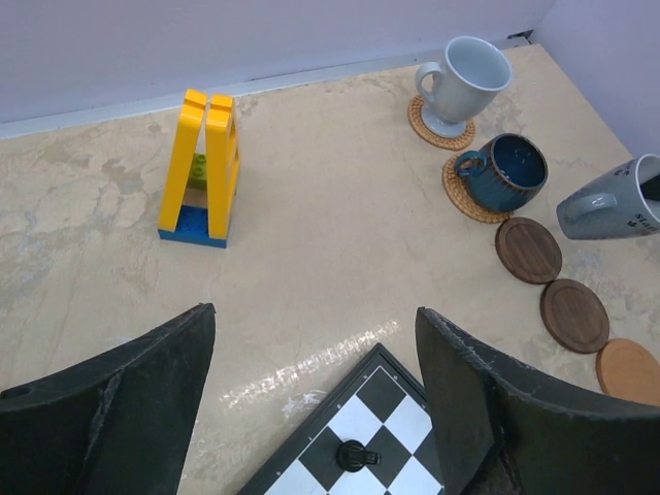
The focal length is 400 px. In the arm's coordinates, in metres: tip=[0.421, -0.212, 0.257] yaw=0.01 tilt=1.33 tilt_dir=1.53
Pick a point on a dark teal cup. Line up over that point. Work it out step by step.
Dark teal cup: pixel (496, 179)
Where the gripper would land: (268, 400)
Offset right in the picture ≈ 0.232 m
Offset up in the picture ≈ 0.231 m
Picture right, in the arm's axes = (cos(yaw), sin(yaw)) = (cos(0.01), sin(0.01)) = (1.000, 0.010)
Picture up, in the arm's axes = (-sin(yaw), cos(yaw)) = (-0.010, 1.000)
Move = offset right · picture right + offset up · picture up = 0.232 · (1.000, 0.010) + 0.231 · (-0.010, 1.000) = (0.230, 0.233) m
New position = tip + move = (0.421, -0.212) + (0.230, 0.233) = (0.651, 0.021) m
Length of the move = √(0.230² + 0.233²) = 0.327 m
Lined up before moving (within 0.02 m)? 0.327 ≥ 0.02, so no
